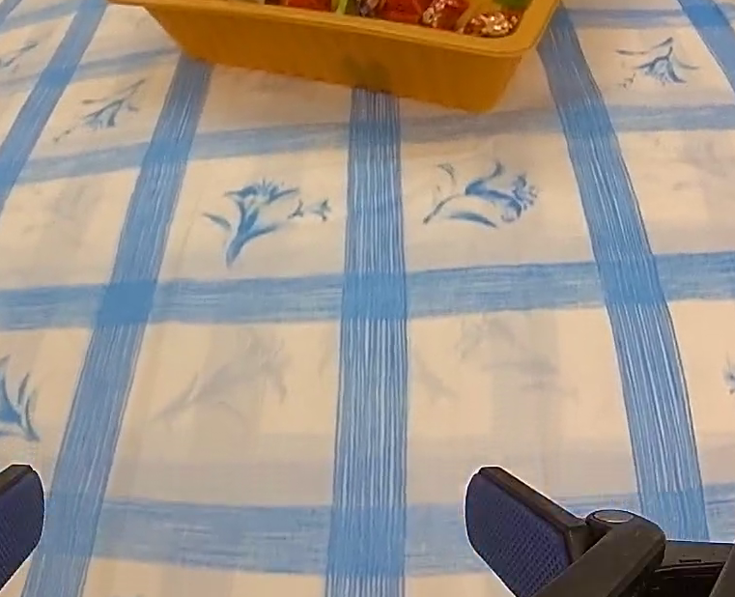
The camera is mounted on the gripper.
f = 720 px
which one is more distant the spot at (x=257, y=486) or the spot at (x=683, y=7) The spot at (x=683, y=7)
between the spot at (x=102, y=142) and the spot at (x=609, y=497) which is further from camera The spot at (x=102, y=142)
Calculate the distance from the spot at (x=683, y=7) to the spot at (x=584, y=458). Approximately 34.6cm
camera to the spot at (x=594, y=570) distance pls Approximately 7.9cm
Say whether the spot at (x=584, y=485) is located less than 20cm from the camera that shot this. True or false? False
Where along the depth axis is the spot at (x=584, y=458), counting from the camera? Approximately 26.3cm
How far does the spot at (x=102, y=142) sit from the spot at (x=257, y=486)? Approximately 25.6cm
